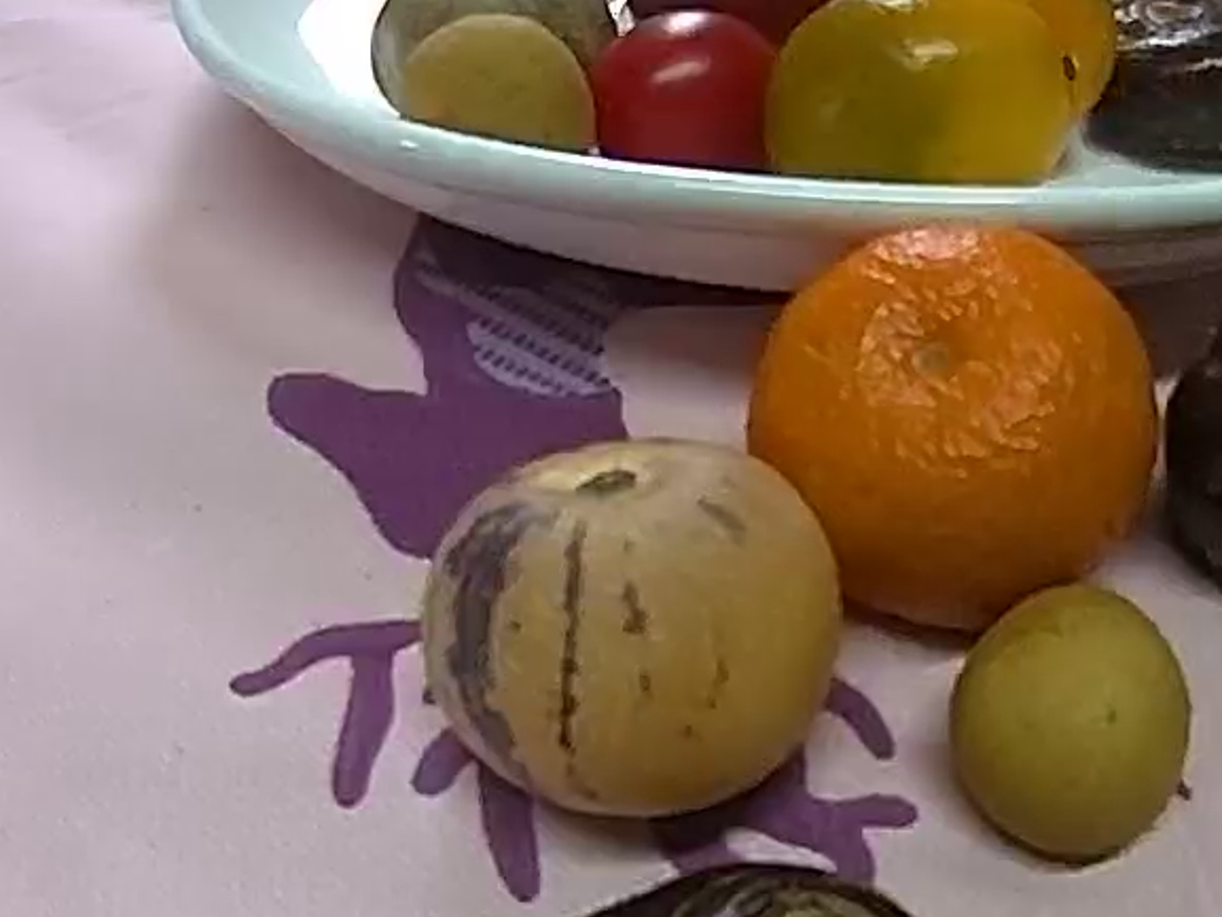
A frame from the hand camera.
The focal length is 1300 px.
### Tell me the distance from the camera to the red tomato at pixel (678, 92). (in cm)
~17.5 cm

### What is the distance between the red tomato at pixel (678, 92) and the small yellow fruit at pixel (1066, 693), measured point to point (cm)?
~10.5 cm

### What does the small yellow fruit at pixel (1066, 693) measure across (cm)?
~2.6 cm

